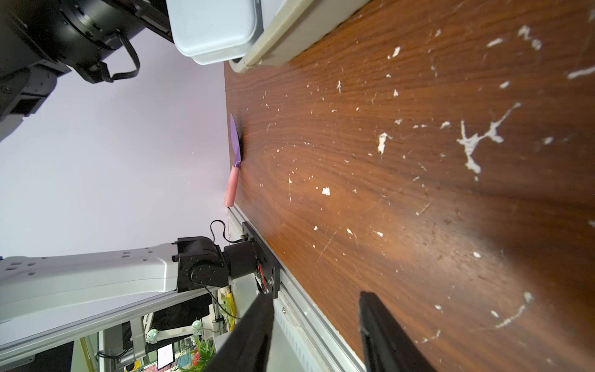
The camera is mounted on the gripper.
- what is distance of point [458, 293] to the camera
Use centimeters.
- 12.4 cm.
- Depth estimate for point [544, 58], please. Use centimeters.
- 8.6 cm.
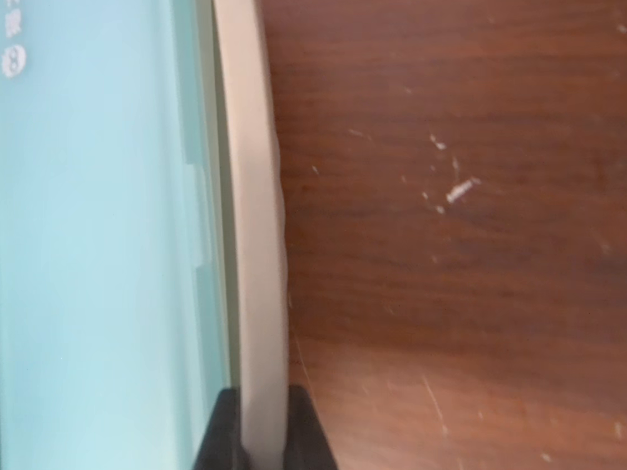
- what is distance of point [582, 332] to the camera
Use centimeters.
- 12.5 cm.
- Depth estimate for point [486, 394], please. Use centimeters.
- 12.7 cm.
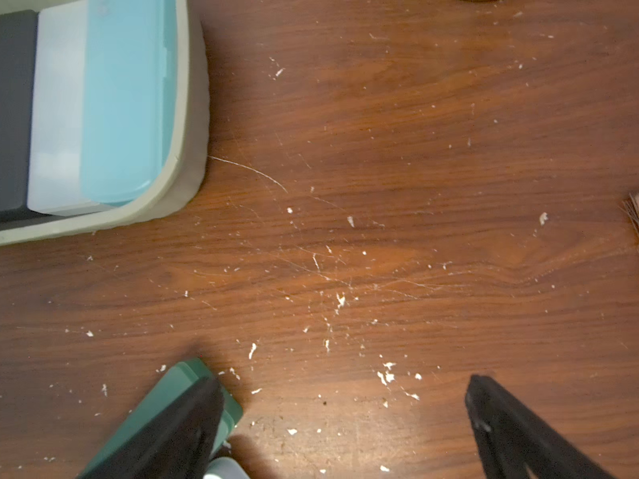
- what is distance of point [67, 269] to the camera
Use centimeters.
- 28.1 cm.
- Depth estimate for point [406, 92], please. Use centimeters.
- 26.0 cm.
